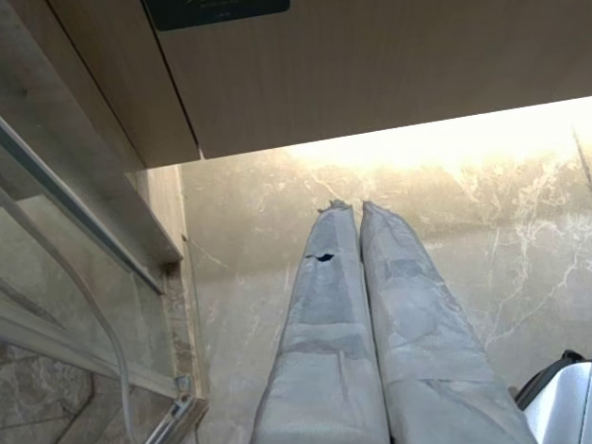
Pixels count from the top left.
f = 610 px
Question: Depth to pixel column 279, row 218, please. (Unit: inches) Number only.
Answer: 31.8

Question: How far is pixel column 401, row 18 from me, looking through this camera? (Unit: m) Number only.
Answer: 0.451

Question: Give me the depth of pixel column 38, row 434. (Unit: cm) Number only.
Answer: 61.3

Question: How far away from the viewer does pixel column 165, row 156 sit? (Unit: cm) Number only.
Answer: 57.6

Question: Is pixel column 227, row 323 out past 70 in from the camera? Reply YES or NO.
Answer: NO

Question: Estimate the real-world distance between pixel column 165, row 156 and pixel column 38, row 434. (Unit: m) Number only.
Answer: 0.315

